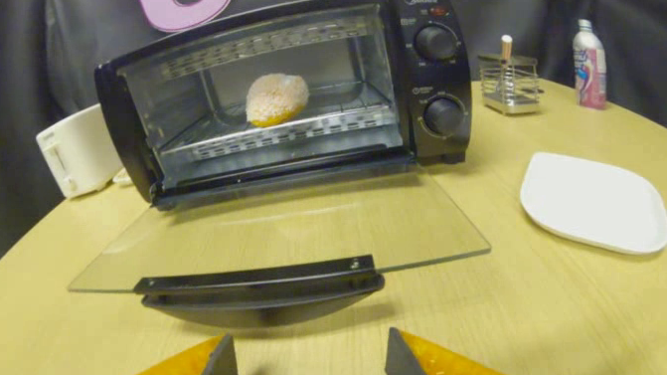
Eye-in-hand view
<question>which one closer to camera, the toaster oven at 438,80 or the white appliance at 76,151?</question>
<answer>The toaster oven.</answer>
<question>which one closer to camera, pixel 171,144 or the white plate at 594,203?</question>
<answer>The white plate at 594,203.</answer>
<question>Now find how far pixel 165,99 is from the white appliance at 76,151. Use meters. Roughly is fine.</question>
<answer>0.29 meters.</answer>
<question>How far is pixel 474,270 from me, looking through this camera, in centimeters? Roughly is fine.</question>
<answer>19 centimeters.</answer>
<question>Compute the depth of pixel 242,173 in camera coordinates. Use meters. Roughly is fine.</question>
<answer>0.31 meters.</answer>
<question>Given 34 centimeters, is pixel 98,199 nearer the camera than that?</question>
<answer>No.</answer>
